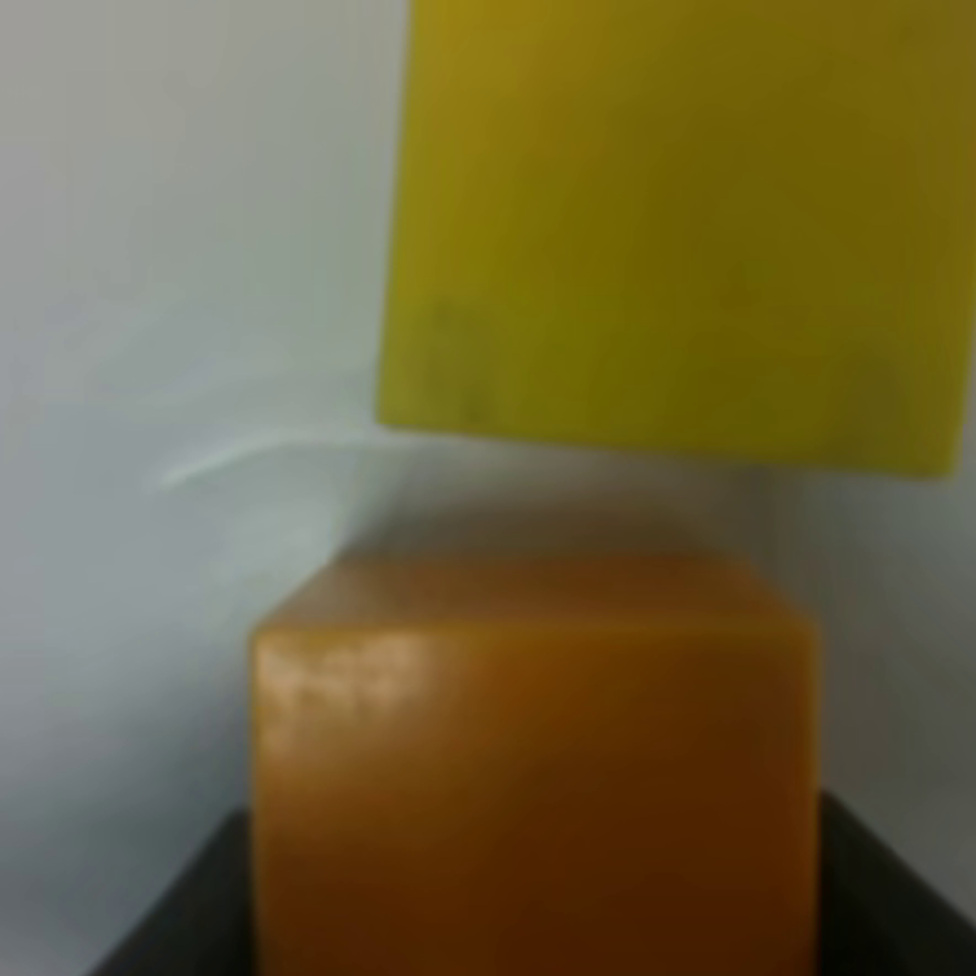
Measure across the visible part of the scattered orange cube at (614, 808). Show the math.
Real size ~ 4.2 cm
Endpoints: (255, 808), (815, 808)
Apparent size = 815 - 255 = 560 px
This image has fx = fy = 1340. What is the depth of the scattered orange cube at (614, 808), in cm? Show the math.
Depth = focal length * real size / apparent size = 1340 * 4.2 / 560 = 10.1 cm
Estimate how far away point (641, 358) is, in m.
0.092
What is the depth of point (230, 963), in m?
0.101
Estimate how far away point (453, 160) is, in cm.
9.3
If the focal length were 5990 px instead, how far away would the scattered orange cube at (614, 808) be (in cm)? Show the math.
Depth = focal length * real size / apparent size = 5990 * 4.2 / 560 = 44.9 cm
